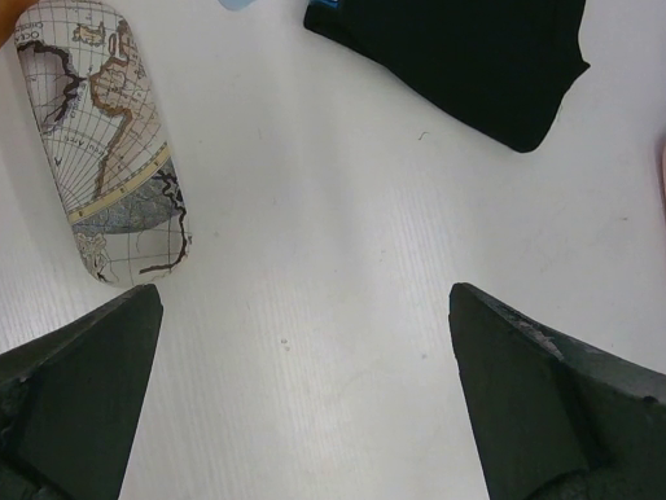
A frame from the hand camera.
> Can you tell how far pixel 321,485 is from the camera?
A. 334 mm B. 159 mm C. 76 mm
A
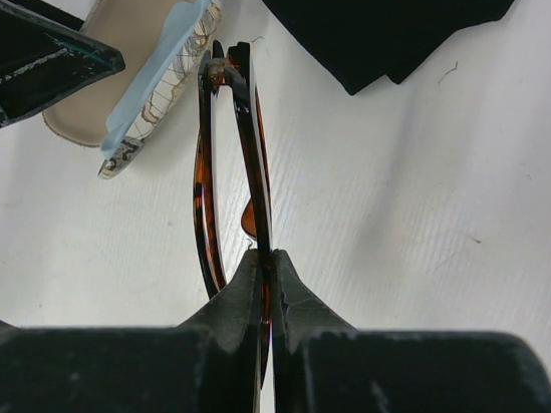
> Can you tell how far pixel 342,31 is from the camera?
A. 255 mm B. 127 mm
A
